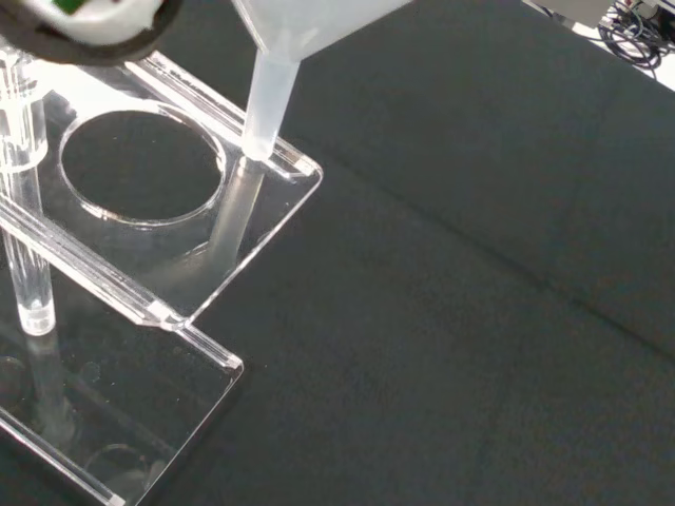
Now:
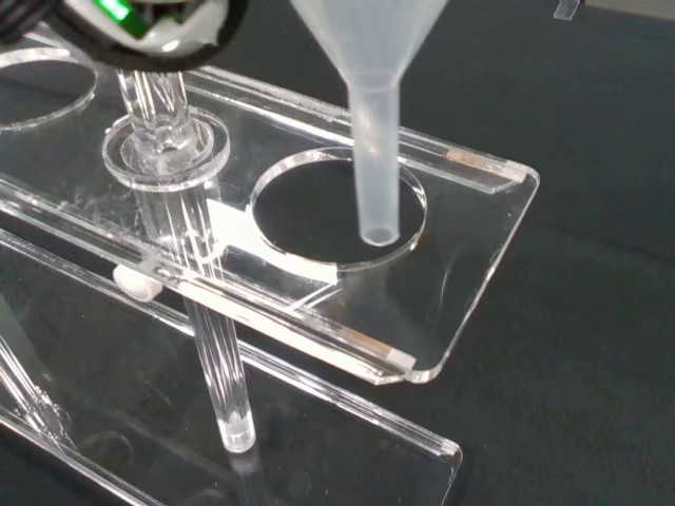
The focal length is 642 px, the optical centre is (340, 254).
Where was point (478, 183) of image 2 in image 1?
[276, 165]
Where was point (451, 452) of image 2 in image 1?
[234, 366]
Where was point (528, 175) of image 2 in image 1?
[315, 171]
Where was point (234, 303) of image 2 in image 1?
[28, 230]
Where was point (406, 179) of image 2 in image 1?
[212, 145]
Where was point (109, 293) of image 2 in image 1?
out of view
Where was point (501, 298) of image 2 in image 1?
[316, 241]
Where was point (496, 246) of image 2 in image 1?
[269, 227]
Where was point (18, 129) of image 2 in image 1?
out of view
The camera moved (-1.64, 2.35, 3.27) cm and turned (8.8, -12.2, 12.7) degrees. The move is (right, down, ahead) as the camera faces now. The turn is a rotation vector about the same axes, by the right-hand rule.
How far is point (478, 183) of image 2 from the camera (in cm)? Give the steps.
Match in image 1: (276, 165)
Lens distortion: small
Without the rotation = (276, 165) rotated by (-8.8, 12.2, -12.7) degrees = (405, 265)
Parallax in y = 265 - 183 = 82 px
Pixels from centre = 265 - 254 = 11 px
Depth = (focal length × move down - pixels from centre × move ahead) / parallax = (642 × 2.35 - 11 × 3.27) / 82 = (1508.7 - 35.97) / 82 = 1472.73 / 82 = 18.0 cm
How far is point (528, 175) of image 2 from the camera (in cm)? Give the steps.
Match in image 1: (315, 171)
Lens distortion: small
Without the rotation = (315, 171) rotated by (-8.8, 12.2, -12.7) degrees = (445, 262)
Parallax in y = 262 - 175 = 87 px
Pixels from centre = 262 - 254 = 8 px
Depth = (focal length × move down - pixels from centre × move ahead) / parallax = (642 × 2.35 - 8 × 3.27) / 87 = (1508.7 - 26.16) / 87 = 1482.54 / 87 = 17.0 cm
